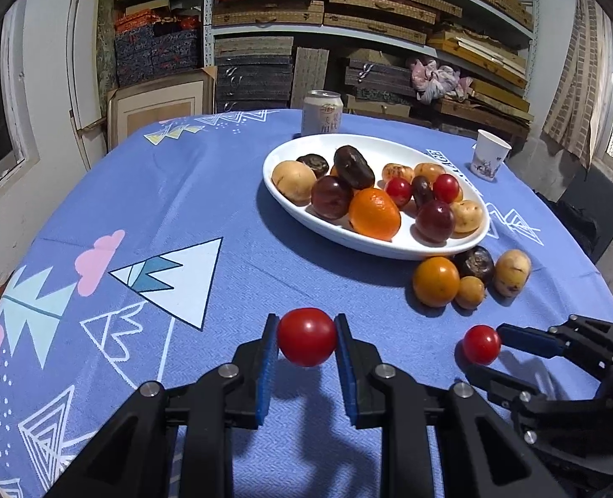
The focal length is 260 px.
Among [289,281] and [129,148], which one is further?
[129,148]

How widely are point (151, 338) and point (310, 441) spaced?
4.86 inches

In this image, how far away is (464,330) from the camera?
6.65 inches

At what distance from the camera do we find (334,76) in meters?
1.194

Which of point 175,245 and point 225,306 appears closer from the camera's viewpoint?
point 225,306

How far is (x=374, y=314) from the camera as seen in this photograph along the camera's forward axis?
0.178 m

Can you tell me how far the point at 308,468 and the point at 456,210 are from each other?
0.246m

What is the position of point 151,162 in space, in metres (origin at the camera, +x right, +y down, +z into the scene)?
(-0.245, -0.140, 0.343)

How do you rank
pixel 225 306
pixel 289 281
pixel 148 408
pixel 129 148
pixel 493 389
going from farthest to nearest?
pixel 129 148
pixel 289 281
pixel 225 306
pixel 493 389
pixel 148 408

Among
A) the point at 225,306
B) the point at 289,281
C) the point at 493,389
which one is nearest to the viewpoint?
the point at 493,389

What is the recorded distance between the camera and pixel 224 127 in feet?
1.506

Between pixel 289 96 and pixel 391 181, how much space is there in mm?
1194

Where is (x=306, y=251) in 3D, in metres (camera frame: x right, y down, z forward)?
(0.000, 0.002, 0.220)

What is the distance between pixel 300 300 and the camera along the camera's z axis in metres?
0.183

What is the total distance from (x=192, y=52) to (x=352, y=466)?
5.181 ft

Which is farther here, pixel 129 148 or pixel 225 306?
pixel 129 148

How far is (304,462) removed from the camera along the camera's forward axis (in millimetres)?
103

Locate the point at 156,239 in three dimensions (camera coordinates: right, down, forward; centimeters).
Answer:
(-14.4, -1.0, 21.9)

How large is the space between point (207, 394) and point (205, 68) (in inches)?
54.34

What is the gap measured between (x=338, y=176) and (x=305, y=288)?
100 mm

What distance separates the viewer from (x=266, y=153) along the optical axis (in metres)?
0.369

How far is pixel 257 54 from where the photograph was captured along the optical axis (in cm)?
101.1

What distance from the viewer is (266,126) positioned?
46.3 centimetres
